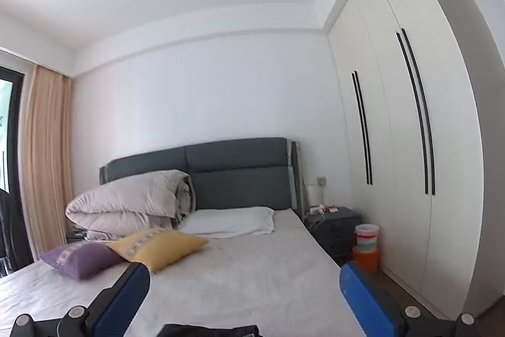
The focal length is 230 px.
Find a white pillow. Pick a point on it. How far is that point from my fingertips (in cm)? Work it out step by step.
Where the fingertips would meet: at (243, 259), depth ~ 12.9 cm
White pillow: at (229, 221), depth ~ 160.0 cm
Forward = object depth - fingertip depth = 160.0 - 12.9 = 147.1 cm
Right of the fingertips ~ -8.5 cm
Down from the fingertips ~ 14.6 cm
Distance = sqrt(forward**2 + right**2 + down**2) = sqrt(147.1**2 + (-8.5)**2 + 14.6**2) = 148.1 cm
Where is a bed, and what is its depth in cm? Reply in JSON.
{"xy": [262, 280], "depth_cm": 79.9}
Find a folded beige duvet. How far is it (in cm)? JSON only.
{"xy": [130, 205], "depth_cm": 146.6}
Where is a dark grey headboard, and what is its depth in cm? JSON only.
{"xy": [239, 166], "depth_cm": 199.2}
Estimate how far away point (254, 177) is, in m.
1.973
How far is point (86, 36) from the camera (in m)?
1.758
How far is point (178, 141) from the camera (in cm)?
210.1
